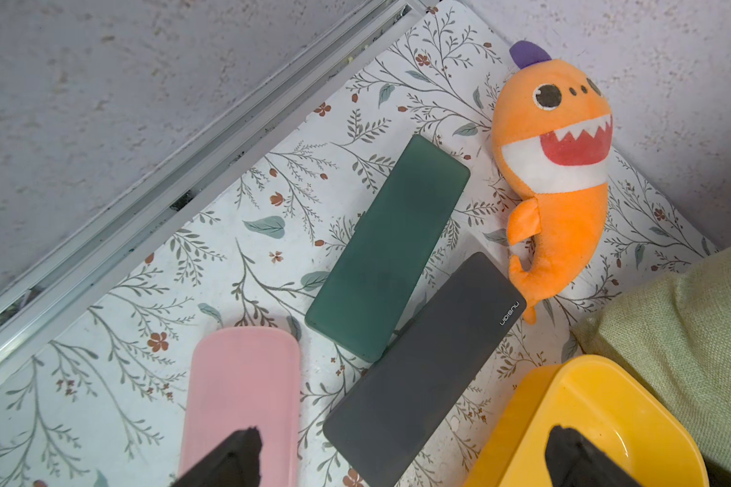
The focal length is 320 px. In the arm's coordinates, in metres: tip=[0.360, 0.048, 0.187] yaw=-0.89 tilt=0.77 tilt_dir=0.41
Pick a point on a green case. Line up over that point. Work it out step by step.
Green case: pixel (354, 313)
Spot straight below the gripper: (361, 393)
Error right in the picture ~ -0.008 m
Error up in the picture ~ 0.057 m
Picture right, in the arm's axes = (cos(yaw), sin(yaw)) = (cos(-0.89), sin(-0.89)) = (0.629, -0.777)
Picture up, in the arm's axes = (-sin(yaw), cos(yaw)) = (0.777, 0.629)
Move = error right * picture right + error up * picture up = -0.008 * (0.629, -0.777) + 0.057 * (0.777, 0.629) = (0.039, 0.042) m
New position = tip + move = (0.360, 0.048) + (0.039, 0.042) = (0.399, 0.090) m
Length of the move = sqrt(0.039**2 + 0.042**2) = 0.057 m
Lined up before the move (within 0.02 m)? 0.057 >= 0.02, so no
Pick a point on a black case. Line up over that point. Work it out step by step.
Black case: pixel (380, 426)
Spot straight below the gripper: (361, 393)
Error right in the picture ~ 0.014 m
Error up in the picture ~ -0.022 m
Picture right, in the arm's axes = (cos(yaw), sin(yaw)) = (cos(-0.89), sin(-0.89)) = (0.629, -0.777)
Picture up, in the arm's axes = (-sin(yaw), cos(yaw)) = (0.777, 0.629)
Move = error right * picture right + error up * picture up = 0.014 * (0.629, -0.777) + (-0.022) * (0.777, 0.629) = (-0.008, -0.025) m
New position = tip + move = (0.360, 0.048) + (-0.008, -0.025) = (0.352, 0.023) m
Length of the move = sqrt((-0.008)**2 + (-0.025)**2) = 0.026 m
Lined up before the move (within 0.02 m)? 0.026 >= 0.02, so no
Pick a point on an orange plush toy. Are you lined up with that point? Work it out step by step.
Orange plush toy: pixel (554, 119)
Spot straight below the gripper: (361, 393)
Error right in the picture ~ 0.146 m
Error up in the picture ~ 0.205 m
Picture right, in the arm's axes = (cos(yaw), sin(yaw)) = (cos(-0.89), sin(-0.89)) = (0.629, -0.777)
Picture up, in the arm's axes = (-sin(yaw), cos(yaw)) = (0.777, 0.629)
Move = error right * picture right + error up * picture up = 0.146 * (0.629, -0.777) + 0.205 * (0.777, 0.629) = (0.251, 0.016) m
New position = tip + move = (0.360, 0.048) + (0.251, 0.016) = (0.611, 0.064) m
Length of the move = sqrt(0.251**2 + 0.016**2) = 0.252 m
Lined up (within 0.02 m)? 0.252 >= 0.02, so no
